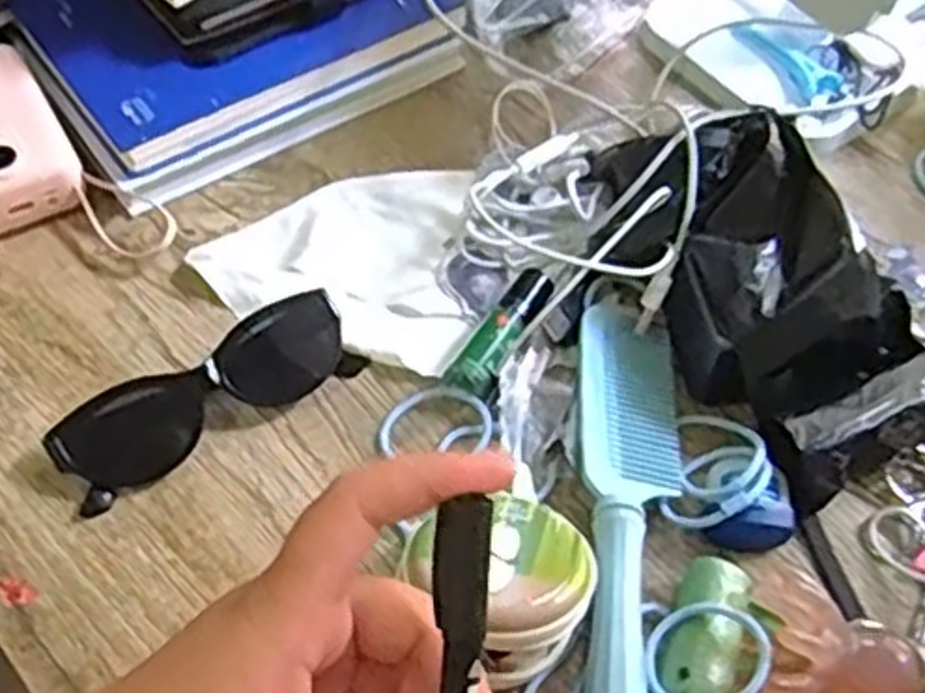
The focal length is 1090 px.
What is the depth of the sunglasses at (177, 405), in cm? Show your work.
Edges: (61, 473), (339, 319)
Real size ≈ 14.1 cm
Size in pixels = √((339 - 61)² + (473 - 319)²) = 318 px
Distance = focal length · real size / size in pixels = 1090 · 14.1 / 318 = 48.3 cm
